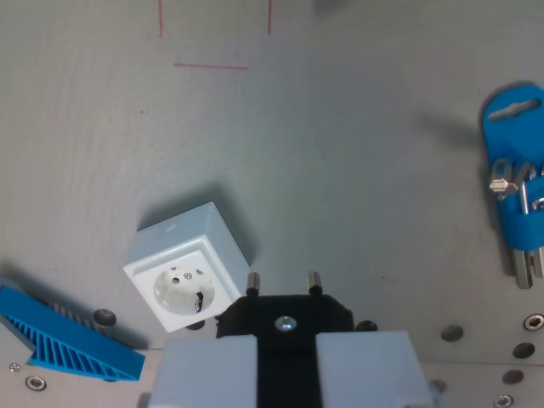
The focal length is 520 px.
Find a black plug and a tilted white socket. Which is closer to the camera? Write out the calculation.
Black plug: pixel (285, 314), depth: about 11.7 cm
Tilted white socket: pixel (188, 268), depth: about 35.3 cm
Depths: 11.7 < 35.3
Answer: black plug
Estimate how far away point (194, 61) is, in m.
0.322
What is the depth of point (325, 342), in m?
0.105
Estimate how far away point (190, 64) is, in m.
0.323
